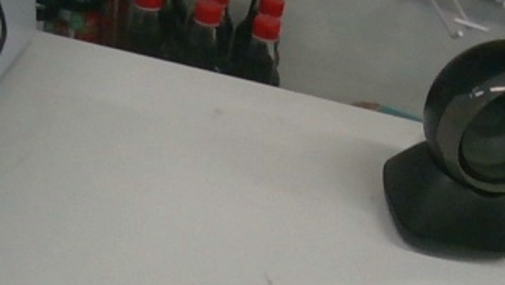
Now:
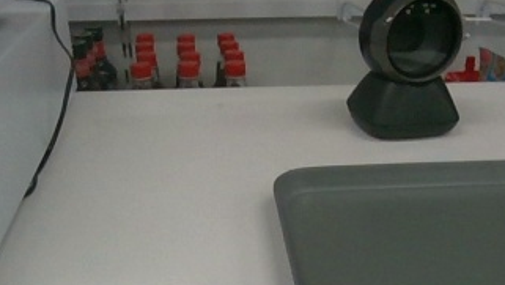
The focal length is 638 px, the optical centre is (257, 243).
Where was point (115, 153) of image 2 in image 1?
[40, 176]
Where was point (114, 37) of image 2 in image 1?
out of view
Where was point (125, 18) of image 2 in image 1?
out of view
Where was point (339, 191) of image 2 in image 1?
out of view
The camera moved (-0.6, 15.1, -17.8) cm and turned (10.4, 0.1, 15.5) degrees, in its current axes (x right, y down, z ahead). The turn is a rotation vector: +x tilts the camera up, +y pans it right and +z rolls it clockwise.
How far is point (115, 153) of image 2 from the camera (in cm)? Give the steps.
Same point in image 1: (40, 176)
Lens distortion: small
Without the rotation = (40, 176) rotated by (-10.4, -0.1, -15.5) degrees = (43, 352)
Disparity in y = 352 - 153 = 199 px
Pixels from centre = 352 - 243 = 109 px
Depth = (focal length * move down - pixels from centre * move ahead) / disparity = (638 * 15.1 - 109 * (-17.8)) / 199 = (9633.8 - (-1940.2)) / 199 = 11574 / 199 = 58.2 cm
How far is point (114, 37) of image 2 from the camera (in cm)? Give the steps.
Same point in image 1: out of view, so can't triangulate
Depth by eye ~ 117.5 cm
